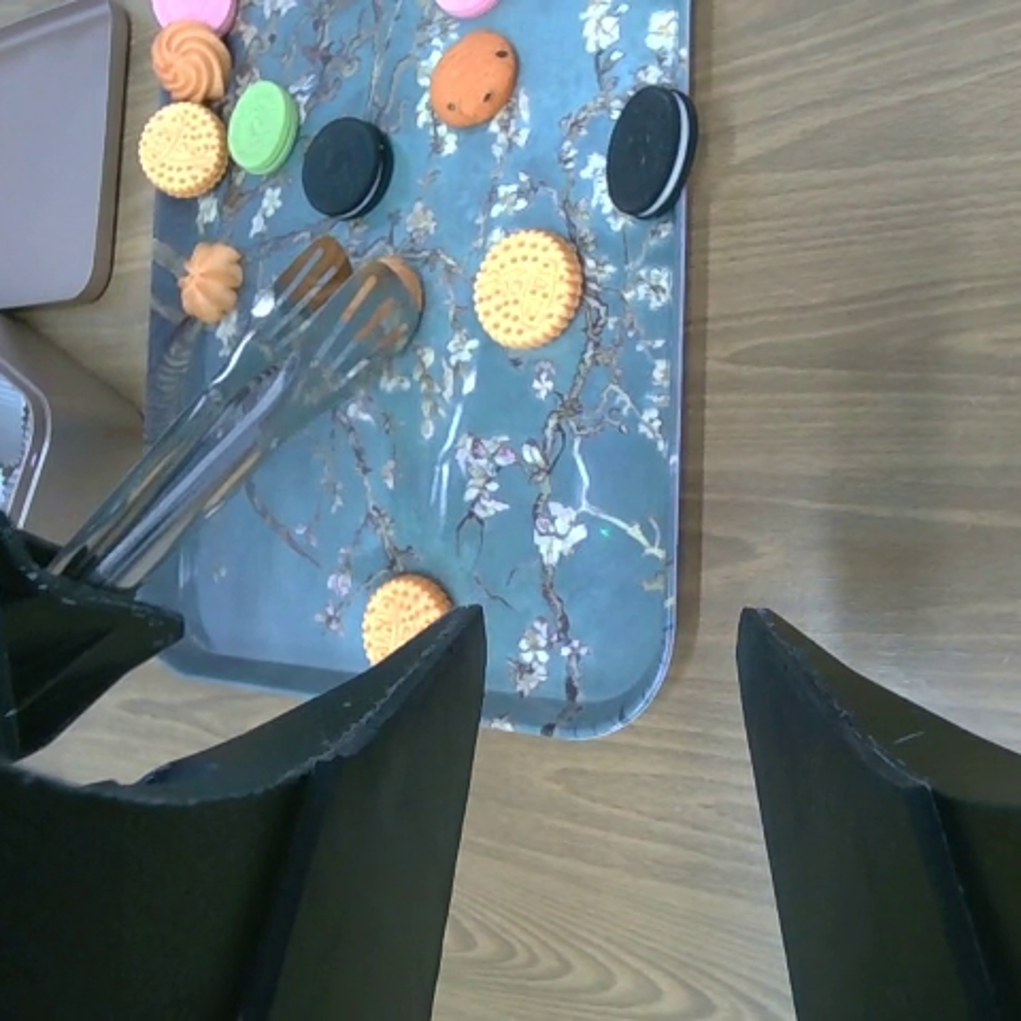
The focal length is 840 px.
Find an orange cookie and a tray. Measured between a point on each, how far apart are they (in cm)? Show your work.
Orange cookie: pixel (528, 286), depth ≈ 33.5 cm
Tray: pixel (496, 473), depth ≈ 35.3 cm
Difference across the image ≈ 7.6 cm
Depth difference = 35.3 − 33.5 = 1.8 cm
Straight-line distance = √(difference across the image² + depth difference²) = √(7.6² + 1.8²) = 7.8 cm
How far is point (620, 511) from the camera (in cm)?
32.7
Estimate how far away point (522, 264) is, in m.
0.336
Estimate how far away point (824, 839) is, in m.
0.086
